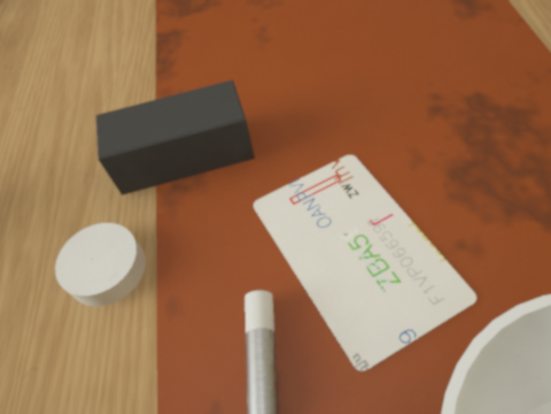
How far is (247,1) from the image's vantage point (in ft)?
0.969

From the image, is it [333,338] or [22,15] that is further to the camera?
[22,15]

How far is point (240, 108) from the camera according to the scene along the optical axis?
19.9 centimetres

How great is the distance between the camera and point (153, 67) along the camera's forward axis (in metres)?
0.269

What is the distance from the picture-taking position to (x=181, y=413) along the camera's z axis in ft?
0.514

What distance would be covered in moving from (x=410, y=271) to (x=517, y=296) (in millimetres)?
40

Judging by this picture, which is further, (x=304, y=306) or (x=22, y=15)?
(x=22, y=15)

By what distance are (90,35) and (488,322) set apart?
0.930ft

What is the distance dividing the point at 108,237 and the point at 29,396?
64 mm

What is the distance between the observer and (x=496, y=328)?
127mm

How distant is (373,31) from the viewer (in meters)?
0.264

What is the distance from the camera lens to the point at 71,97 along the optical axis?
26.1 centimetres

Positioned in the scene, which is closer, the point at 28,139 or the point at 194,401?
the point at 194,401

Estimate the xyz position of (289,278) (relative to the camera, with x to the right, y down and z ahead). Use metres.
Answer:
(0.006, 0.029, 0.181)

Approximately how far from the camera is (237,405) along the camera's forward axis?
156 mm

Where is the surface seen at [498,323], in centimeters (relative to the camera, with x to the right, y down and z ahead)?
(6.4, 3.3, 12.7)

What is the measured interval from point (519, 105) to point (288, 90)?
11.7cm

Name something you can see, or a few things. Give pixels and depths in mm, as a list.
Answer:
- card (362, 261): 181 mm
- cap (100, 265): 182 mm
- box (173, 137): 194 mm
- battery (261, 354): 154 mm
